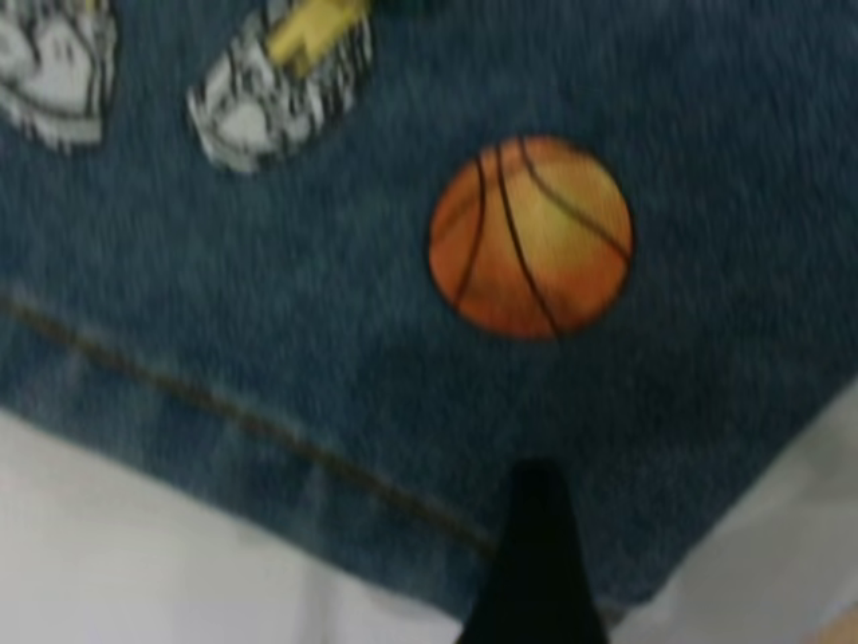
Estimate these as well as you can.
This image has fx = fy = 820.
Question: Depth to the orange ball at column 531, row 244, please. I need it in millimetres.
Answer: 103

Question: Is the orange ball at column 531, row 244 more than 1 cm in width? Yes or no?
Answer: Yes.

